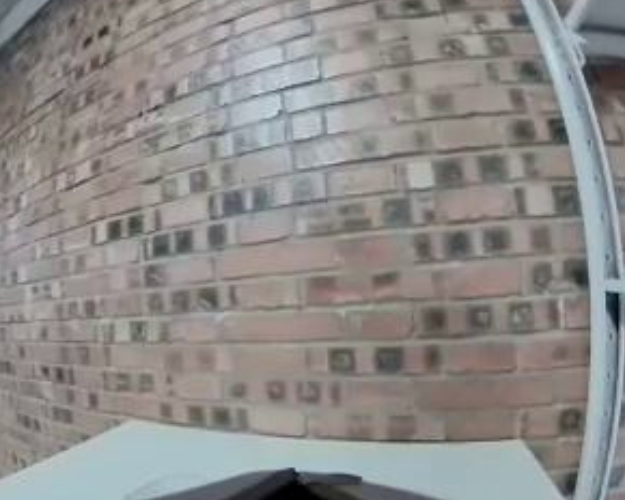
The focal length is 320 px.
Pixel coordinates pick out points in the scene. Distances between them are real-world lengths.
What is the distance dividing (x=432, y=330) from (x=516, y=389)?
0.173 metres

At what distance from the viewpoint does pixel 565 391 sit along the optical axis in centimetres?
43.1

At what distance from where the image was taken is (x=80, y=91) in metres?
0.828

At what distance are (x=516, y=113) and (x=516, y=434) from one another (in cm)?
54.5

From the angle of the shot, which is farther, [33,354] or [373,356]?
[33,354]

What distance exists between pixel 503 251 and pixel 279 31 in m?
0.624

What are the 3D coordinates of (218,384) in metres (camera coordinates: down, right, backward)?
(0.264, -0.186, -0.588)

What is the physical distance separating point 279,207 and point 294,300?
17.3 cm

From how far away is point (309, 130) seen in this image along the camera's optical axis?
0.605 meters

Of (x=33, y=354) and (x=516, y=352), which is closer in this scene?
(x=516, y=352)

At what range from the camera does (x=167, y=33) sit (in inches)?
29.58

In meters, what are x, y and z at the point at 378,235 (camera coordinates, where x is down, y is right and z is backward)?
(-0.025, 0.110, -0.547)

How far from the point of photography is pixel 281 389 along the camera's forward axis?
55.5 centimetres

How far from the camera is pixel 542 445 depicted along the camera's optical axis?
42.6 cm

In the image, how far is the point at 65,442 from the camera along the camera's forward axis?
700 millimetres

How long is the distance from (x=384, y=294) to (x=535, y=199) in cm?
29.8

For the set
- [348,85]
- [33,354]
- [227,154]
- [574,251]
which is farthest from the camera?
[33,354]

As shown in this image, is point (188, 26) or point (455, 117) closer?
point (455, 117)

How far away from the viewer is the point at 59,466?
0.384 m

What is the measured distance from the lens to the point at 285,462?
44.6 centimetres

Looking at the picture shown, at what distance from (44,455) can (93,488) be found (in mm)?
743

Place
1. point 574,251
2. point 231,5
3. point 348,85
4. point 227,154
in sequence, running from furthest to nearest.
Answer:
point 231,5
point 227,154
point 348,85
point 574,251

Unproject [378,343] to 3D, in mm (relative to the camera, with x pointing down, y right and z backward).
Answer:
(155, 112, -523)
